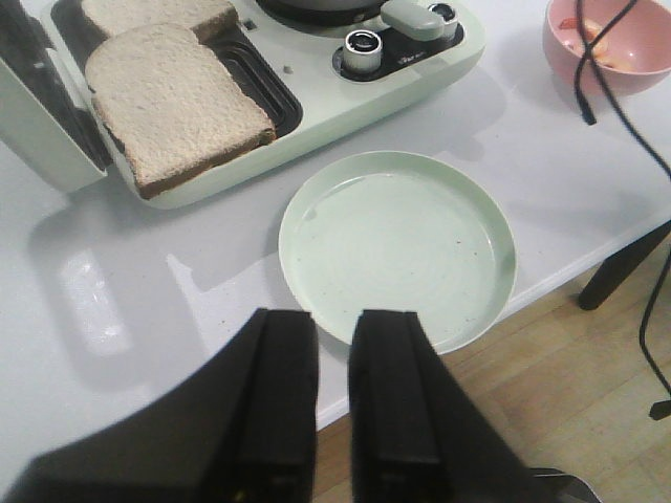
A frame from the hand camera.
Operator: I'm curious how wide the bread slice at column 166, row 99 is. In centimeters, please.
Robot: Around 9.8 cm
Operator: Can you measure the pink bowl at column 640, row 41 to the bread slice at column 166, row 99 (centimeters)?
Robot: Around 47.3 cm
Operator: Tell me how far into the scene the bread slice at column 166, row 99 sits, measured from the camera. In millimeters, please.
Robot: Around 392 mm
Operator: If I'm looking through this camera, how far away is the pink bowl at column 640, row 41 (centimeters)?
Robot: Around 53.3 cm
